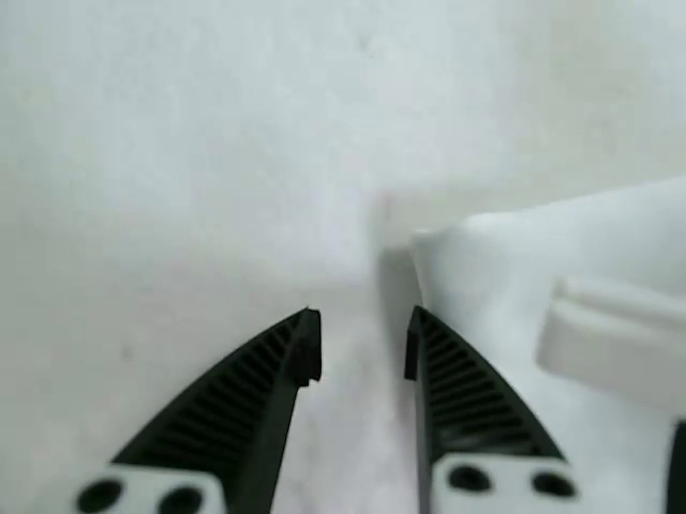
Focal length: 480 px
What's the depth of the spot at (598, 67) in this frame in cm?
~14.7 centimetres.
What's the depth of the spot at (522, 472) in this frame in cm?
~7.5 centimetres.
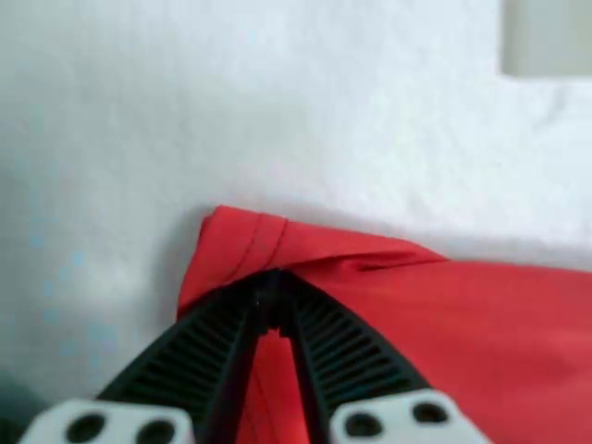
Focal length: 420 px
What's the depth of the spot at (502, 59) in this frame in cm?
~13.3 centimetres.
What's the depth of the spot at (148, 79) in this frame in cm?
~13.1 centimetres.
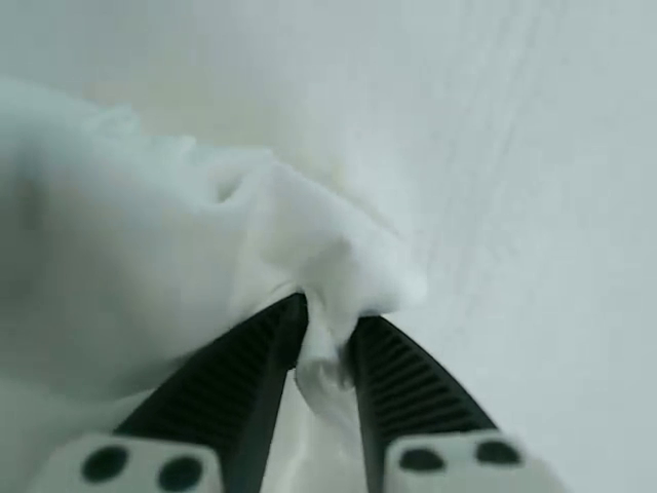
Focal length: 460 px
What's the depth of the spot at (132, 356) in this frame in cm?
~12.7 centimetres.
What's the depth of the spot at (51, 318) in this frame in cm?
~12.4 centimetres.
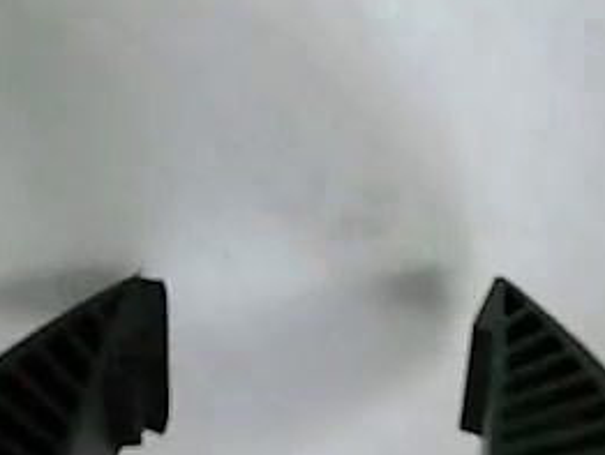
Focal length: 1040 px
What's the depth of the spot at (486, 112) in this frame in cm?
~13.8 centimetres.
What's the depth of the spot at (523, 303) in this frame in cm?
~12.6 centimetres.
